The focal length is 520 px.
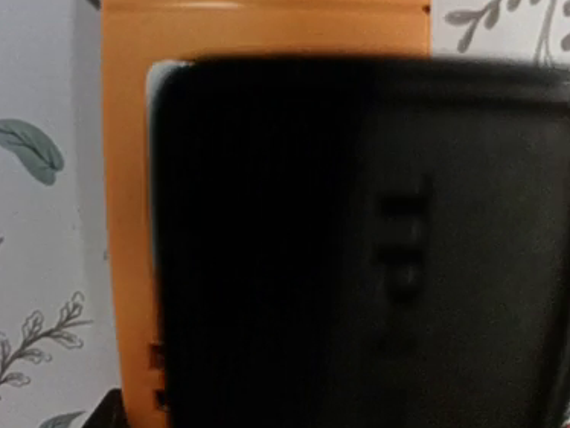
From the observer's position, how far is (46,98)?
0.103 metres

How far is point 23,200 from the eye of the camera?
110 mm

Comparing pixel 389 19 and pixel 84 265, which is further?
pixel 84 265

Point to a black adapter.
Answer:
(384,296)

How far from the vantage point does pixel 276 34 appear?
0.071m

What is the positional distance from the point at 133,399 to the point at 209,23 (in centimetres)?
6.4

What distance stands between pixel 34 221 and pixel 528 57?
11.6 cm

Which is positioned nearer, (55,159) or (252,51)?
(252,51)

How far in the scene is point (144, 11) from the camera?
7.0 centimetres

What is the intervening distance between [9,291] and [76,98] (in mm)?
52

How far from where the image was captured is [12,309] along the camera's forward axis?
0.117 meters

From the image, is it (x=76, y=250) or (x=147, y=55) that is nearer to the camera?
(x=147, y=55)

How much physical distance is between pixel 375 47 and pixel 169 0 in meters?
0.031

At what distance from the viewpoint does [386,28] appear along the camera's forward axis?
70 millimetres

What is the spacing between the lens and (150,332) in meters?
0.082

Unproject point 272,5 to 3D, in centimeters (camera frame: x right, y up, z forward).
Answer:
(-0.2, 3.0, 7.0)

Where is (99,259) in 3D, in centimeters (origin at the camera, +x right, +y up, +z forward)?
(-4.2, -1.1, 11.3)

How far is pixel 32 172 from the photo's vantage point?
10.8cm
